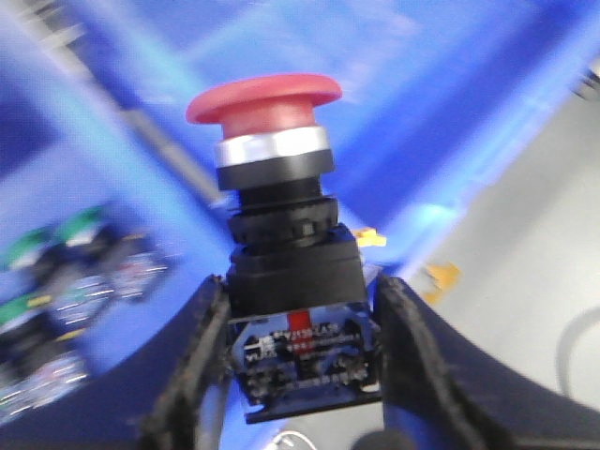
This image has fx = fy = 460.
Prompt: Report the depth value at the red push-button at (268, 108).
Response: 0.106 m

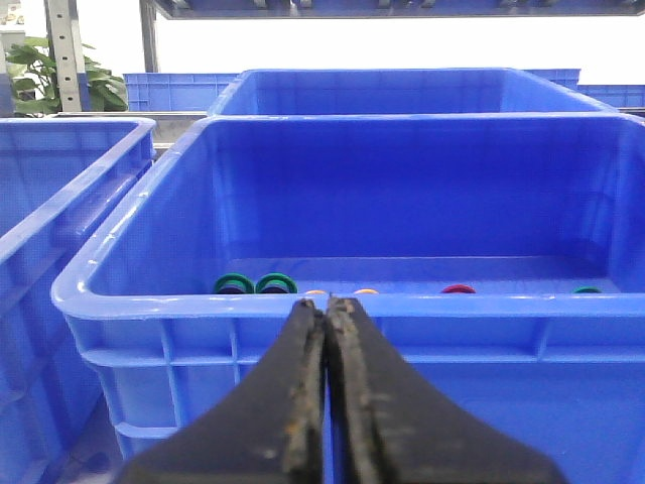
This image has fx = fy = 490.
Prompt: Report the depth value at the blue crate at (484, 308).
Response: 0.205 m

